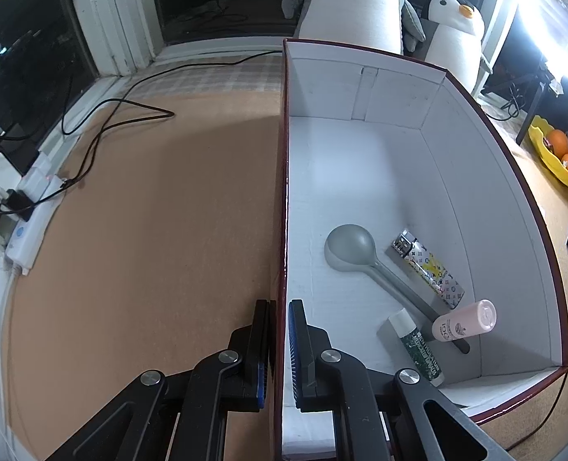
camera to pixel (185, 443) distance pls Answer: 0.040m
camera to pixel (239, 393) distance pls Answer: 0.063m
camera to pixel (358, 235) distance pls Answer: 0.205m
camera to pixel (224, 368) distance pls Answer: 0.069m
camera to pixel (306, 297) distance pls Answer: 0.183m
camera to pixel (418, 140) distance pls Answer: 0.277m
